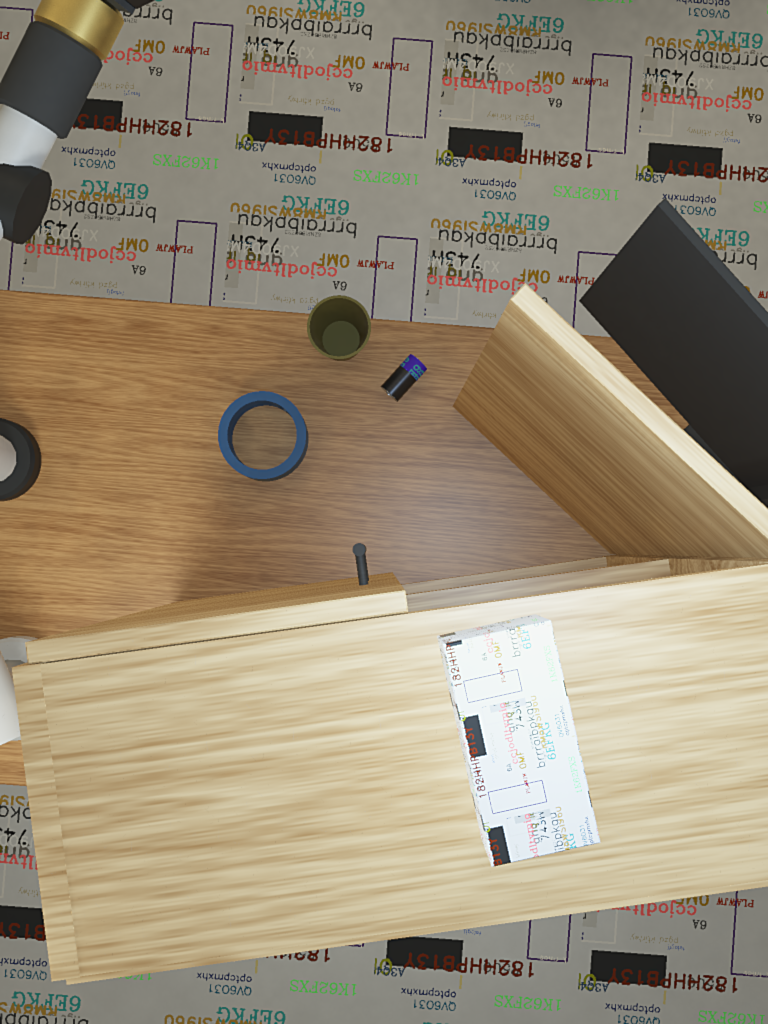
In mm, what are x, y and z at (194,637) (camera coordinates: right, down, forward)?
(-121, 80, 772)

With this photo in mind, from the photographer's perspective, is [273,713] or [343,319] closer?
[273,713]

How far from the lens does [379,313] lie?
2.224 metres

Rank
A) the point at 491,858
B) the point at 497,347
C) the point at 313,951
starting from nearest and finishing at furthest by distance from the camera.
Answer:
the point at 491,858, the point at 497,347, the point at 313,951

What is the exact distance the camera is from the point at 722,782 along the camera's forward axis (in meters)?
0.772

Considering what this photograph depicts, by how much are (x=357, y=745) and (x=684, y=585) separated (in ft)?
0.762

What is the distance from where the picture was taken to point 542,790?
702 mm

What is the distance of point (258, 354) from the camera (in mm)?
1377

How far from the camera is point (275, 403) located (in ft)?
4.372

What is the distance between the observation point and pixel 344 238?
7.308 feet

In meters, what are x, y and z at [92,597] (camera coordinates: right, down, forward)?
(-0.329, 0.096, 1.367)

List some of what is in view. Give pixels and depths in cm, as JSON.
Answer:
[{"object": "cup", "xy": [339, 327], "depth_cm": 137.4}]

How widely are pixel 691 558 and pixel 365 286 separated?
1336 mm

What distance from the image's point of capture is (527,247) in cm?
222.9

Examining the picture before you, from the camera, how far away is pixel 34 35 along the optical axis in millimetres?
1047

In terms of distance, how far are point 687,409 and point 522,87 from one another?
1.190 m

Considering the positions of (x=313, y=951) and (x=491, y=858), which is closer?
(x=491, y=858)

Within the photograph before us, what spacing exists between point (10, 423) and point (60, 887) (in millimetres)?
695
